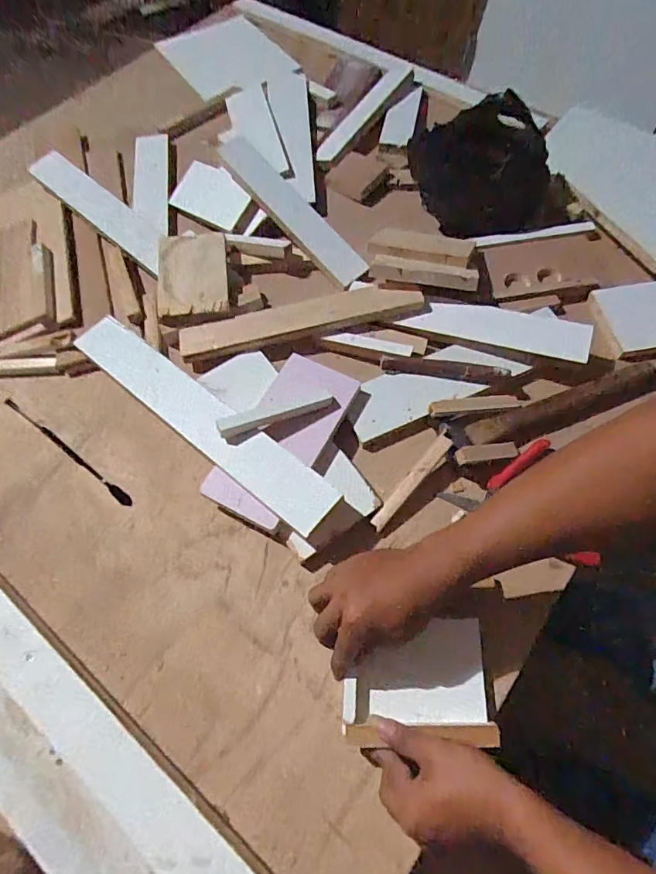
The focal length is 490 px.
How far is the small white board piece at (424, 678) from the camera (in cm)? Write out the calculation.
Endpoints: (344, 680), (484, 680)
Real size ~ 14.1 cm
Apparent size = 484 - 344 = 140 px
Distance = focal length * real size / apparent size = 490 * 14.1 / 140 = 49.4 cm
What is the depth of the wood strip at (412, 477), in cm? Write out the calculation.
Endpoints: (450, 439), (375, 530)
Real size ~ 14.1 cm
Apparent size = sqrt((450 - 375)**2 + (530 - 439)**2) = 118 px
Distance = focal length * real size / apparent size = 490 * 14.1 / 118 = 58.6 cm
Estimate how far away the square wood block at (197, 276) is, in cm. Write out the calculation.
Endpoints: (191, 234), (191, 317)
Real size ~ 12.0 cm
Apparent size = 317 - 234 = 83 px
Distance = focal length * real size / apparent size = 490 * 12.0 / 83 = 70.8 cm
